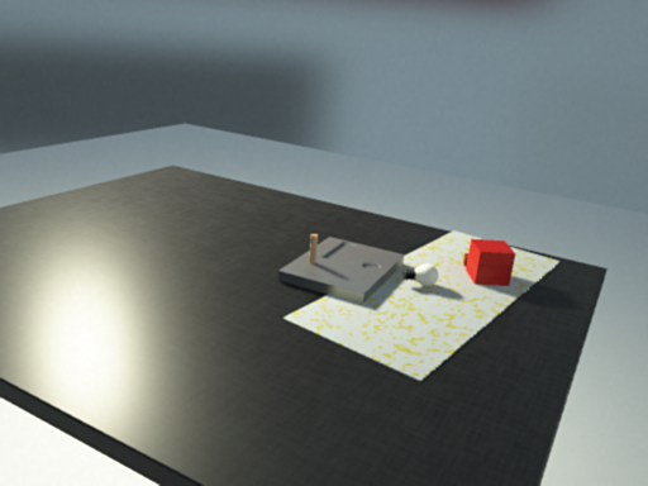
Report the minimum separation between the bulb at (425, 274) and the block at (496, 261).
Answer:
About 6.6 centimeters.
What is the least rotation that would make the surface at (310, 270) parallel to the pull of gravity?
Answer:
About 90°.
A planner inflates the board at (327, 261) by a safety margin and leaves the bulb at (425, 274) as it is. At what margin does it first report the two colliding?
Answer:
About 2.4 centimeters.
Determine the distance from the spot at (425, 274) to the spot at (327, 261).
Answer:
About 16.0 centimeters.
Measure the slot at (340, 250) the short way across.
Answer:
About 2.8 centimeters.
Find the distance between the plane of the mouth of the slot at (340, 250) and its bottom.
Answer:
About 0.5 centimeters.
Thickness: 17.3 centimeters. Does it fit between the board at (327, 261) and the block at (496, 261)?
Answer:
No.
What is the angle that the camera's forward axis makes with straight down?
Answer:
About 69°.
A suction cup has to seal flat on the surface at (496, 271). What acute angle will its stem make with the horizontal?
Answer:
About 0°.
